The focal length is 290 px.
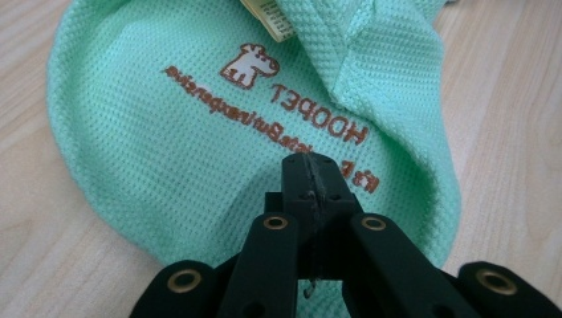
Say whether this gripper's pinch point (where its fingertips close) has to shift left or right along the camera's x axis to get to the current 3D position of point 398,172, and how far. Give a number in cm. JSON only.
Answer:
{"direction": "right", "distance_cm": 3.3}

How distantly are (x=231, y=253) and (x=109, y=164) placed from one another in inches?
1.92

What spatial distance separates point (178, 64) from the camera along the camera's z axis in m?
0.125

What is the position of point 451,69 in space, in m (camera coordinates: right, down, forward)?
(0.088, -0.046, 0.147)

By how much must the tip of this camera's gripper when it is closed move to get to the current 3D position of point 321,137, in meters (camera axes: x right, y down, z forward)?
(0.007, -0.016, 0.009)

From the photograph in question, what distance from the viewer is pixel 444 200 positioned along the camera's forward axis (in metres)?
0.094

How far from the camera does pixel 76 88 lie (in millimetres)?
97

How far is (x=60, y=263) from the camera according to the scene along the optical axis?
96mm

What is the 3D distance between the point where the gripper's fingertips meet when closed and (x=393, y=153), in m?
0.037

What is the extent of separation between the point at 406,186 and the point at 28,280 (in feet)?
0.424

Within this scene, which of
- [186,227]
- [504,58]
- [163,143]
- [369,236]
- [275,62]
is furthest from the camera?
[504,58]

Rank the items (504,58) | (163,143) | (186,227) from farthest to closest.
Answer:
(504,58), (163,143), (186,227)

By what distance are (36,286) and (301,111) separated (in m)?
0.113

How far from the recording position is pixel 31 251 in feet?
0.315

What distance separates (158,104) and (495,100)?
16.0cm

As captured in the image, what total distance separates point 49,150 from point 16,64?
0.142ft

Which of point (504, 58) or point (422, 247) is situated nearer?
point (422, 247)

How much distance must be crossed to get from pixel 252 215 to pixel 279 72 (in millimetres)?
70

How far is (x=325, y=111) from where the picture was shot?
125mm

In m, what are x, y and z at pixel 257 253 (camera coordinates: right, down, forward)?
(-0.005, 0.020, 0.060)

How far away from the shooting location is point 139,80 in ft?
0.360

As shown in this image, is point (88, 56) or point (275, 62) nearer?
point (88, 56)

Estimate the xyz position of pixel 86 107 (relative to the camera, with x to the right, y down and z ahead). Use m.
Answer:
(-0.064, -0.017, 0.095)

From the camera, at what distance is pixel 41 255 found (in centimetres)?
9.6

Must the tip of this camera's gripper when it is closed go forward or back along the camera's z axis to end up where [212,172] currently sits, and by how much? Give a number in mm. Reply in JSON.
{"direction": "back", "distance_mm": 19}

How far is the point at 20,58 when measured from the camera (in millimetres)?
119

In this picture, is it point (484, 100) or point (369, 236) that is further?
point (484, 100)
